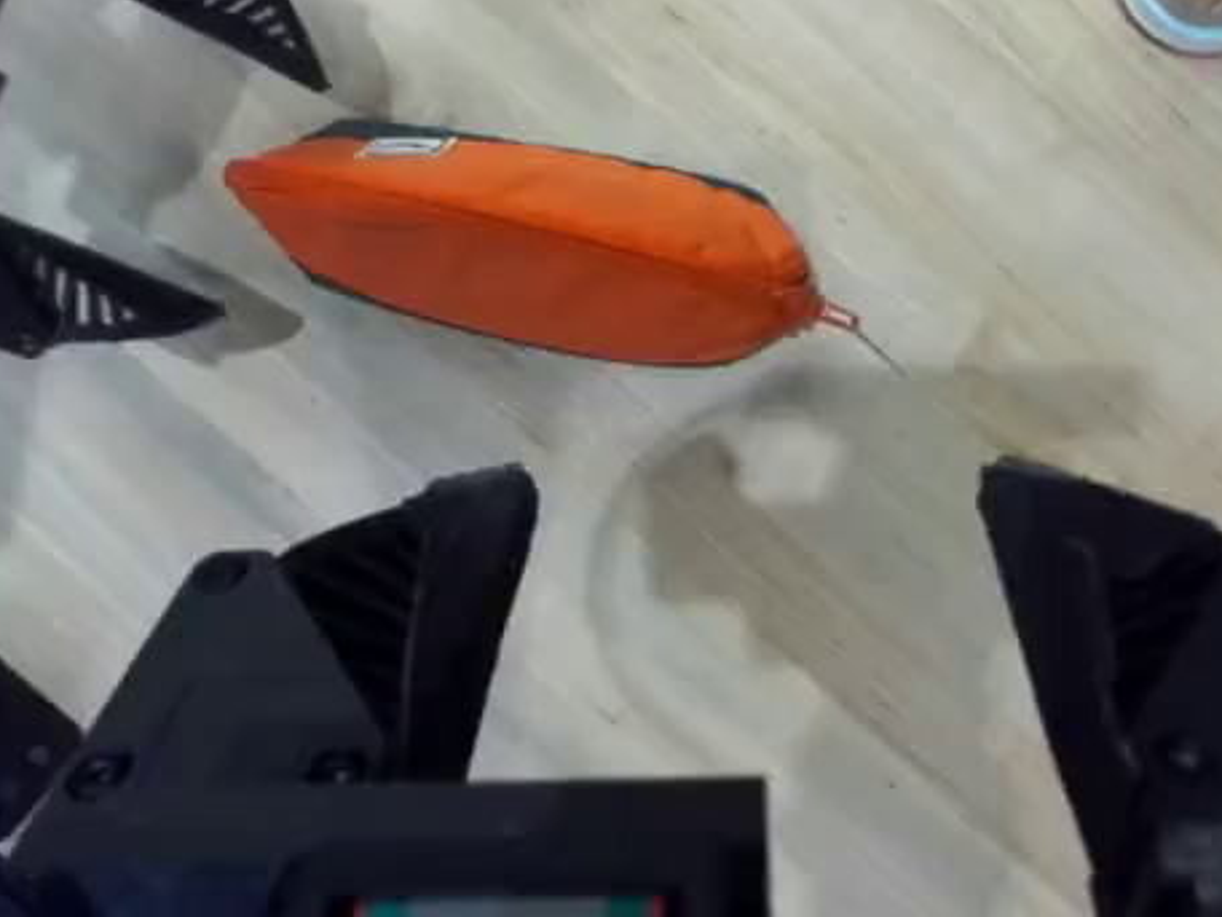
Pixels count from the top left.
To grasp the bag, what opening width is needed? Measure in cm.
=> 8.1 centimetres.
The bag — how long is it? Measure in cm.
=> 23.6 centimetres.
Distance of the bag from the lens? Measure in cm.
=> 36.4 centimetres.
